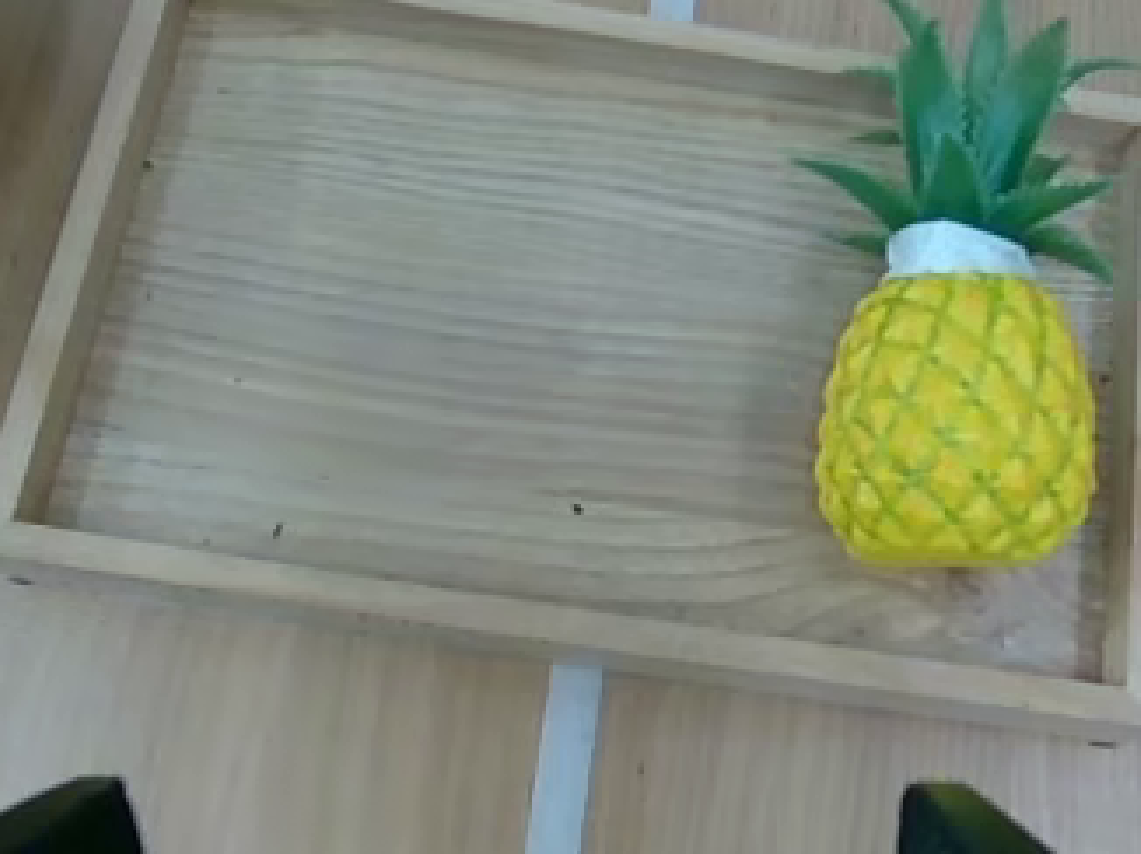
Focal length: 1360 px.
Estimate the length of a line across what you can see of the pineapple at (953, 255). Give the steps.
Physical size: about 12.0 cm
Edge pixels: (922, 563), (977, 20)
Apparent size = sqrt((977 - 922)^2 + (563 - 20)^2) = 546 px
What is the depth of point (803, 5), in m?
0.37
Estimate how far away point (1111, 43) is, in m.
0.38
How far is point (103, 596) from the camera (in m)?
0.31
